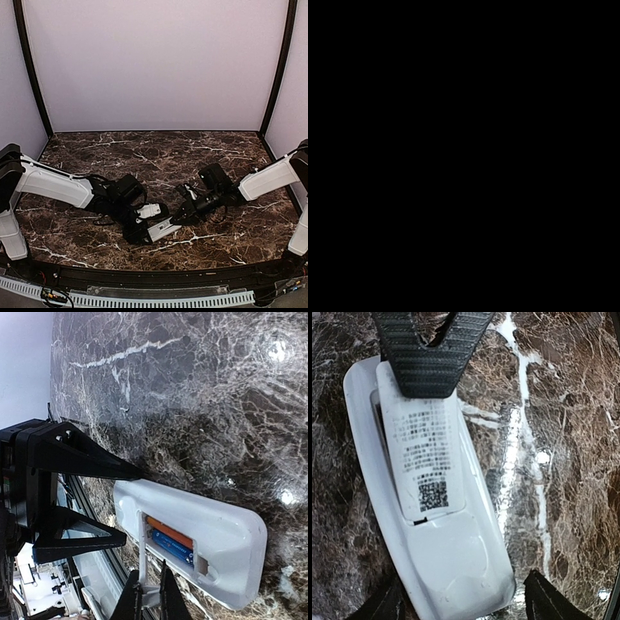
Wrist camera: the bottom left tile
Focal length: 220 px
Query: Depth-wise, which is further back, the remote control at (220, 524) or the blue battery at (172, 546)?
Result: The blue battery
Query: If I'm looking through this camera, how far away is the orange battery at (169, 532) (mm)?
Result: Approx. 114 millimeters
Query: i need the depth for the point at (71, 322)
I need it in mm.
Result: Approx. 286 millimeters
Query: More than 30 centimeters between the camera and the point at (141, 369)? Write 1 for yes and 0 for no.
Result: 0
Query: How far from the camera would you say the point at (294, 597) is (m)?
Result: Approx. 0.070 meters
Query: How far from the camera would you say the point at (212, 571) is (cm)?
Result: Approx. 8.9 centimeters
